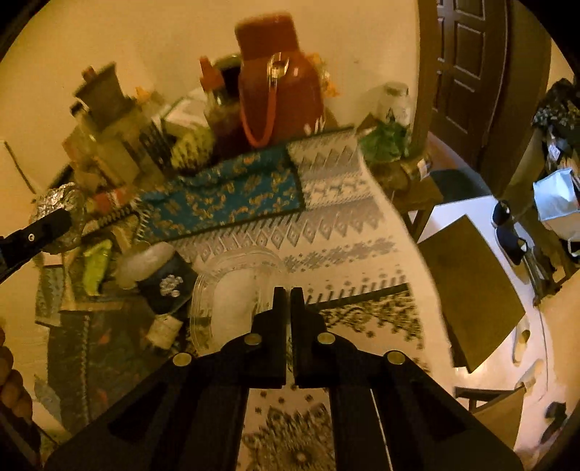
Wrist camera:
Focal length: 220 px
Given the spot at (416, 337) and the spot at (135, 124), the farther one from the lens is the spot at (135, 124).
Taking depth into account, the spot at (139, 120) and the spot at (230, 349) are 14.3 in apart.
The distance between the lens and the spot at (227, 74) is 8.9 in.
